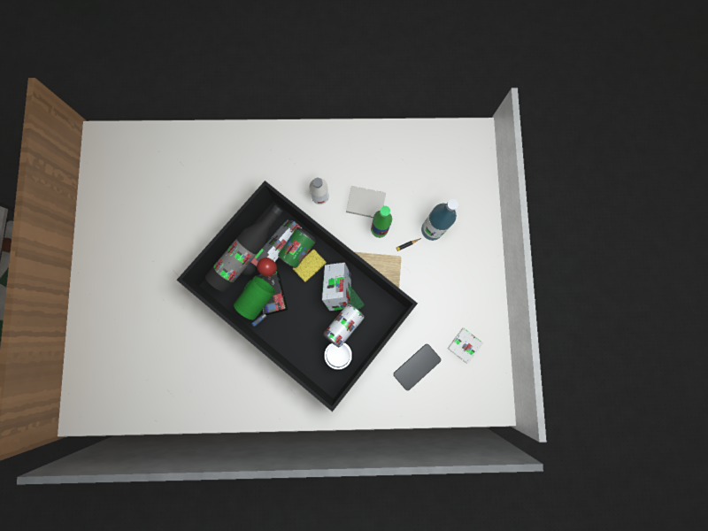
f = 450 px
does the box at x=336, y=286 exceed 0.6 m in distance from the camera
(Y/N) Y.
So how far away from us is the sponge at x=310, y=265 in this picture, in m? Use a full sentence. As far as I can tell, the sponge at x=310, y=265 is 1.49 m from the camera.
How long would a straight line from the bottle at x=319, y=191 to the sponge at x=310, y=265 be, in m? Use a full sentence. Going straight from the bottle at x=319, y=191 to the sponge at x=310, y=265 covers 0.25 m.
In this picture, how far from the camera is the phone at x=417, y=366, in m? Use a full sentence. The z-distance from the camera to the phone at x=417, y=366 is 1.46 m.
